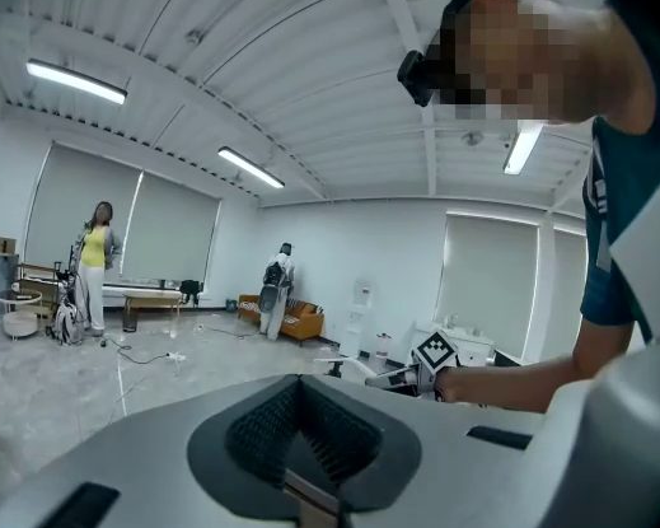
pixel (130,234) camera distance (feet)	7.8
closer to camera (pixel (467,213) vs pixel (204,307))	pixel (467,213)
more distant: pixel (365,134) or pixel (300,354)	pixel (300,354)
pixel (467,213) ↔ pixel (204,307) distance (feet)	18.5
